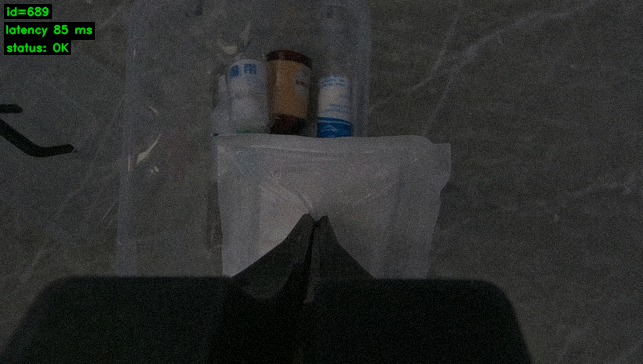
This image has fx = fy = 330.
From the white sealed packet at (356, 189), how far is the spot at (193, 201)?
231 millimetres or so.

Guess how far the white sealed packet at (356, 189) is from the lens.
About 170 millimetres from the camera.

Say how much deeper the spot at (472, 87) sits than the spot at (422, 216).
About 157 millimetres.

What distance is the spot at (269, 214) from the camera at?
Roughly 171 millimetres from the viewpoint.

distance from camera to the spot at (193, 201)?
Somewhere near 341 millimetres.

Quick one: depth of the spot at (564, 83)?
I'd estimate 328 millimetres.

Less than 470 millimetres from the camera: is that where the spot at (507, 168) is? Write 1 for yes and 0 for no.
1

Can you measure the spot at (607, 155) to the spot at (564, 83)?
~83 millimetres

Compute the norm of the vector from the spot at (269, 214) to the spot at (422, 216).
Just about 81 millimetres.

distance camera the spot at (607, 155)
324 millimetres from the camera.

